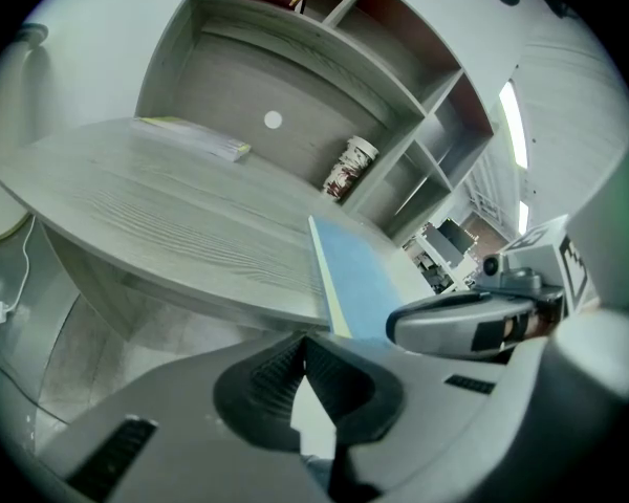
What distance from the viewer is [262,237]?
0.16 m

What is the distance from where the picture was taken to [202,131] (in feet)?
0.90

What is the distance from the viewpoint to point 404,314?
0.09 m

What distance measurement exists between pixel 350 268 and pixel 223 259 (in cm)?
15.8

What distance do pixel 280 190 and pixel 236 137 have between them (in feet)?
0.89

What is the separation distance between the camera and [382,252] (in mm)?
377

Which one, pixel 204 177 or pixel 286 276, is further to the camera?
pixel 204 177

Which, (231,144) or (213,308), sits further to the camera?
(231,144)

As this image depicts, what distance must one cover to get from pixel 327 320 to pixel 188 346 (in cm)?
71.1

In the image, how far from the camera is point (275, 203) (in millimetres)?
232

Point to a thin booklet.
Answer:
(197, 137)

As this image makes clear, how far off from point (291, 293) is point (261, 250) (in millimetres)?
50

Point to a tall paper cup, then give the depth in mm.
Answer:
[350,167], 394 mm

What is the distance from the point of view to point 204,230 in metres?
0.12

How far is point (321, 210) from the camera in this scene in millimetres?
337

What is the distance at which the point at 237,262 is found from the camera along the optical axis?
0.390 feet

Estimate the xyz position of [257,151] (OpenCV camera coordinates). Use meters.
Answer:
(-0.164, -0.296, 0.404)

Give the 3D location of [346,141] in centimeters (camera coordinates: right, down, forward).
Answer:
(9.8, -32.7, 41.7)

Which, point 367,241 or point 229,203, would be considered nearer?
point 229,203
